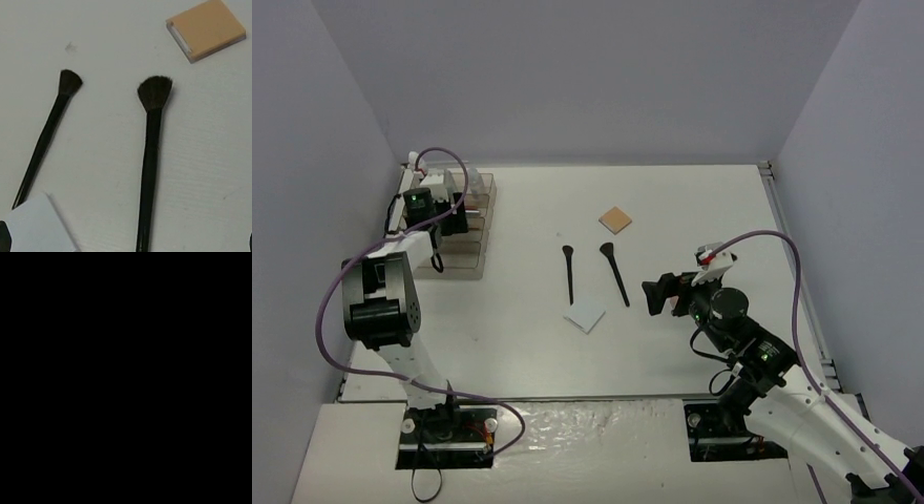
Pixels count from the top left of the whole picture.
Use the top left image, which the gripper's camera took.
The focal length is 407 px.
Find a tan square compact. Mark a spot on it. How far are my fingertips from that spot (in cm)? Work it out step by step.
Where the fingertips would meet: pixel (127, 230), depth: about 14.9 cm
Tan square compact: pixel (205, 28), depth: about 44.4 cm
Ahead = object depth - fingertip depth = 44.4 - 14.9 = 29.5 cm
Right of the fingertips: about 8.6 cm
Down from the fingertips: about -18.0 cm
Straight-line distance = sqrt(ahead^2 + right^2 + down^2) = sqrt(29.5^2 + 8.6^2 + (-18.0)^2) = 35.6 cm
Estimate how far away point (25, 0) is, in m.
0.56
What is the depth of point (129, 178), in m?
0.39
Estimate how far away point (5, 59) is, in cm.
51.3
